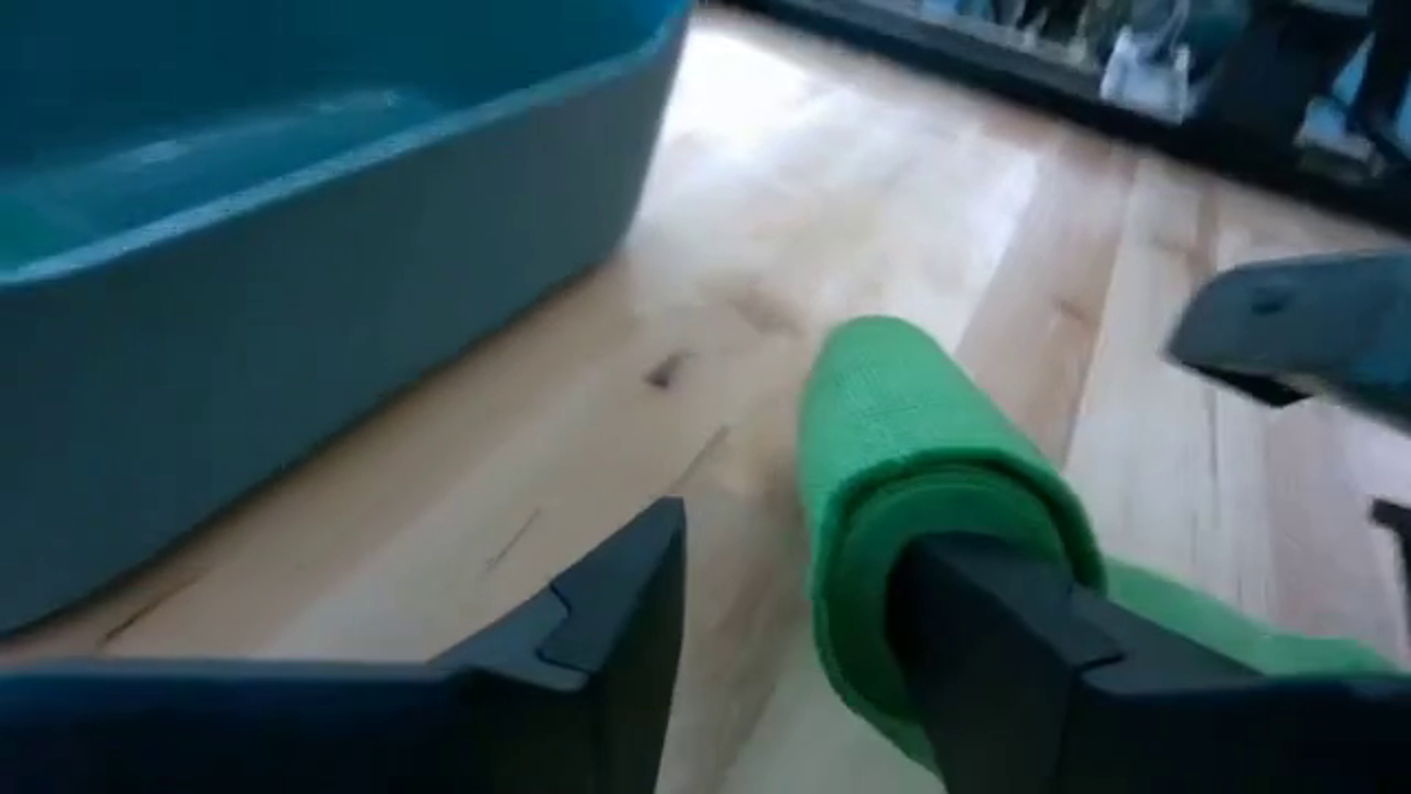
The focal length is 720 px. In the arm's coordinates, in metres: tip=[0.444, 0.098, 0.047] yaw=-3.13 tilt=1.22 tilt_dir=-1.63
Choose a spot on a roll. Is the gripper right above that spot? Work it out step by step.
Roll: pixel (927, 477)
Going straight down, the gripper lands at: (713, 699)
Offset right in the image ≈ 0.015 m
Offset up in the image ≈ -0.007 m (as if seen from straight overhead; perspective puts the point's pixel above the landing spot)
Image right, in the arm's axes = (cos(yaw), sin(yaw)) = (cos(-3.13), sin(-3.13)) = (-1.000, -0.012)
Image up, in the arm's axes = (-sin(yaw), cos(yaw)) = (0.012, -1.000)
Move = offset right × image right + offset up × image up = 0.015 × (-1.000, -0.012) + (-0.007) × (0.012, -1.000) = (-0.015, 0.007) m
New position = tip + move = (0.444, 0.098) + (-0.015, 0.007) = (0.429, 0.105) m
Length of the move = √((-0.015)² + 0.007²) = 0.017 m
Lined up (within 0.02 m)? 0.017 < 0.02, so yes
